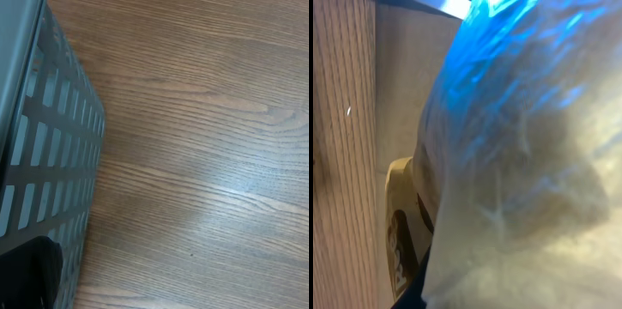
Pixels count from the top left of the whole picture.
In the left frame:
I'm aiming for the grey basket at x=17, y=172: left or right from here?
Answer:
Left, that's it.
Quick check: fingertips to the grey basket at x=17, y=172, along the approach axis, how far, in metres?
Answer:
0.046m more.
